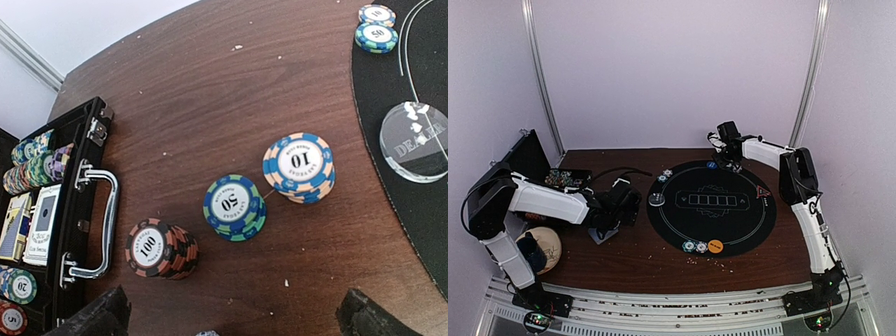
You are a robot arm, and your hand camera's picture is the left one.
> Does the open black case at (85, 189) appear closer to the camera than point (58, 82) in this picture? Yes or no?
yes
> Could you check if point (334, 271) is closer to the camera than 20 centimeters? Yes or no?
yes
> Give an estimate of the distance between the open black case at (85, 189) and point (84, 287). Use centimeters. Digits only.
9.8
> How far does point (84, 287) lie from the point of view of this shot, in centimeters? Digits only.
20.3
